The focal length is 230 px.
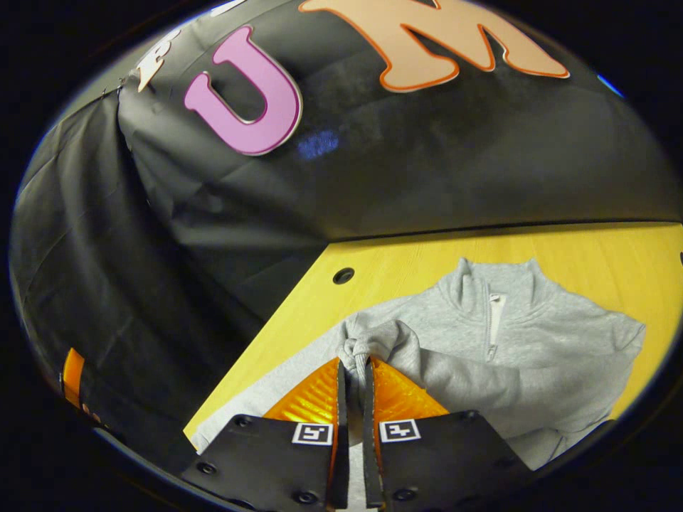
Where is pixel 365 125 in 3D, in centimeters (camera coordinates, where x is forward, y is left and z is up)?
(32.8, -3.8, 25.1)

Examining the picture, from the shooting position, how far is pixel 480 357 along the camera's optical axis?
0.727ft

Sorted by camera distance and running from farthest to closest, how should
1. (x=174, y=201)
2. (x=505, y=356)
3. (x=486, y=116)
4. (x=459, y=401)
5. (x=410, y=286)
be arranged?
(x=174, y=201) > (x=410, y=286) > (x=486, y=116) > (x=505, y=356) > (x=459, y=401)

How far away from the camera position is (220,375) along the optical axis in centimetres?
80.1

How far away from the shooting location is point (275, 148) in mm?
410

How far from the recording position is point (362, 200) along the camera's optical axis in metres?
0.453

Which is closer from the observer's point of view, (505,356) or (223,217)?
(505,356)

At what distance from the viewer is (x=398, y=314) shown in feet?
1.145

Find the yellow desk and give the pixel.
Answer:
(606, 256)

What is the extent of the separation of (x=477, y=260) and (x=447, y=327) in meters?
0.165

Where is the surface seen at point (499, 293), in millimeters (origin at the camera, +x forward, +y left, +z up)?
(275, -233, -61)

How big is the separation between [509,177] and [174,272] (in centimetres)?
97.9

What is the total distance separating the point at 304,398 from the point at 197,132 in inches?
24.39

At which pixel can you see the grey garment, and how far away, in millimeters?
[520,341], 199 millimeters

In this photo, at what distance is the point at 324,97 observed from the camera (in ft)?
0.987

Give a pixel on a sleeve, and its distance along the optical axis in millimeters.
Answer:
[385,341], 143 millimeters

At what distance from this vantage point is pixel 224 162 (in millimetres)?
462

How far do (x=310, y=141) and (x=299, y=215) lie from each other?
0.710 feet

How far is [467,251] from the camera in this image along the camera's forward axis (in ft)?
1.309

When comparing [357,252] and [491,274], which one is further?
[357,252]
